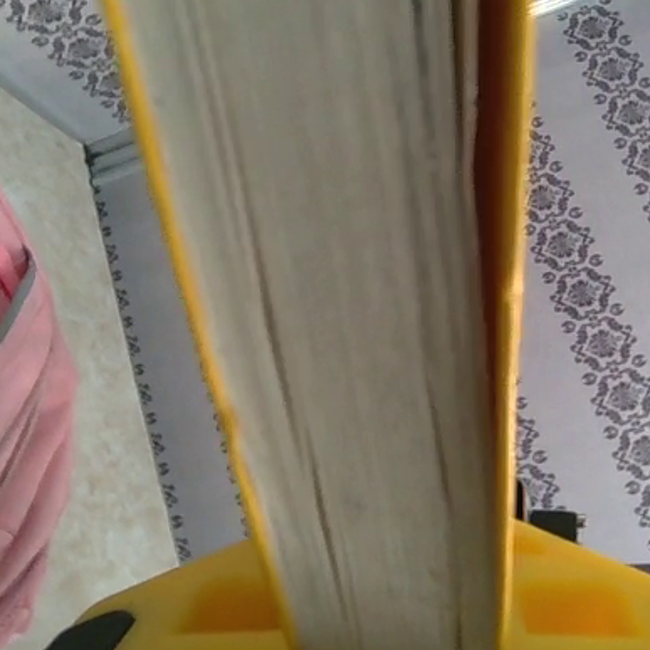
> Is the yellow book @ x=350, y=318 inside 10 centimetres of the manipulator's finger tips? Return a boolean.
True
